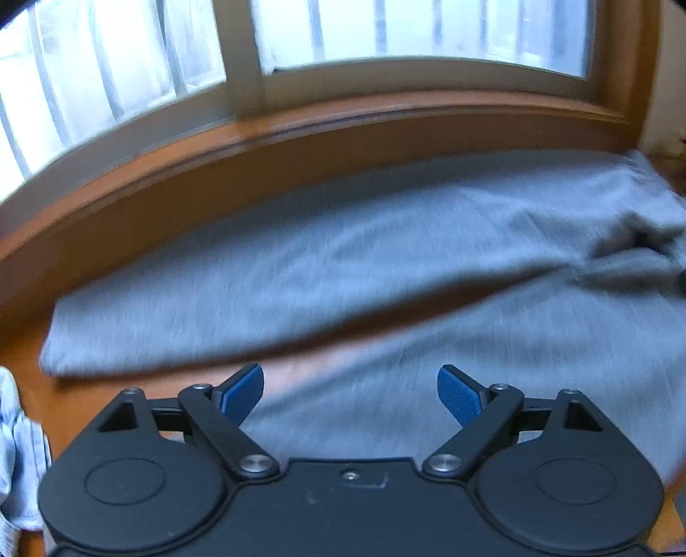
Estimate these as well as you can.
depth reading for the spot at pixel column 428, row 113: 33 cm
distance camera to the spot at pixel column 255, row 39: 29 cm
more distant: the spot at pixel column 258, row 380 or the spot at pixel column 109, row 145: The spot at pixel column 109, row 145
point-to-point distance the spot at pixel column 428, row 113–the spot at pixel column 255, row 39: 24 cm
